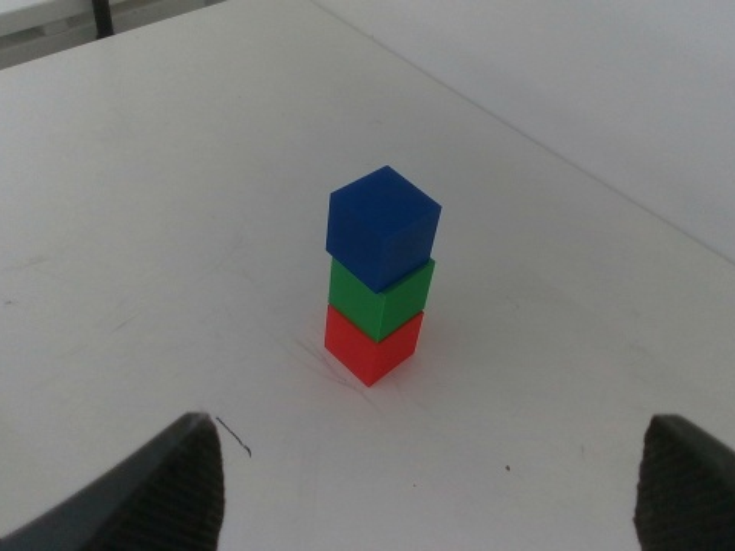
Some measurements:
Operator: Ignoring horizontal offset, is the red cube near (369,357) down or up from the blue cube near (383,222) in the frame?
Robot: Down.
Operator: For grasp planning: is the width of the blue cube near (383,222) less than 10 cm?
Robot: Yes.
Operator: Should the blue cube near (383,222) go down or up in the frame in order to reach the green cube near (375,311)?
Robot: Down.
